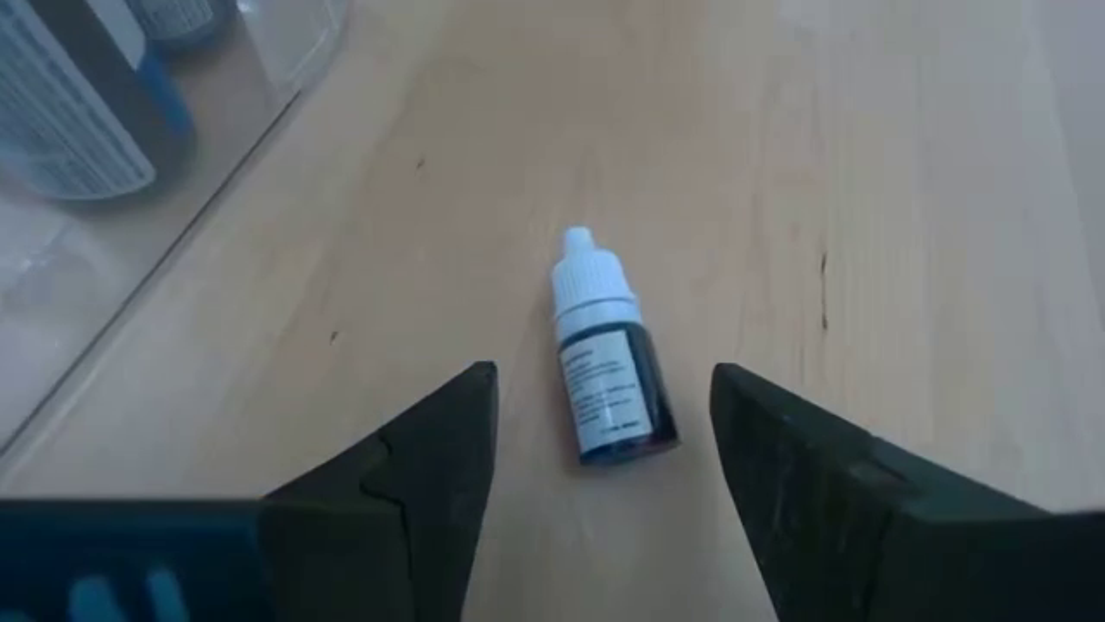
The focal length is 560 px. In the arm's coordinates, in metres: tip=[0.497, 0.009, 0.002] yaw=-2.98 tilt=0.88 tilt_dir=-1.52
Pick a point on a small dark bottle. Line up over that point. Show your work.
Small dark bottle: at (610, 375)
Going straight down, the gripper lands at: (607, 405)
Offset right in the image ≈ -0.002 m
Offset up in the image ≈ 0.001 m
Image right, in the arm's axes = (cos(yaw), sin(yaw)) = (cos(-2.98), sin(-2.98)) = (-0.987, -0.161)
Image up, in the arm's axes = (-sin(yaw), cos(yaw)) = (0.161, -0.987)
Move = offset right × image right + offset up × image up = -0.002 × (-0.987, -0.161) + 0.001 × (0.161, -0.987) = (0.002, -0.001) m
Target = tip + move = (0.497, 0.009) + (0.002, -0.001) = (0.499, 0.008) m
Length of the move = √(0.002² + (-0.001)²) = 0.002 m
Lined up already (within 0.02 m)? 0.002 < 0.02, so yes
